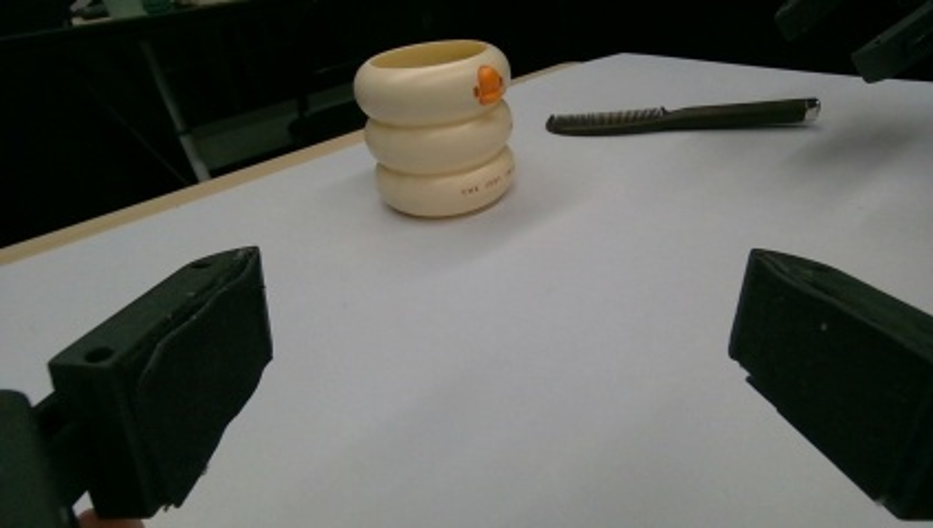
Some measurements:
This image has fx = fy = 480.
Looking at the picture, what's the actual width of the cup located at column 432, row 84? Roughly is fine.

Roughly 10cm

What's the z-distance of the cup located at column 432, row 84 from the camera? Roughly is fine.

Roughly 28cm

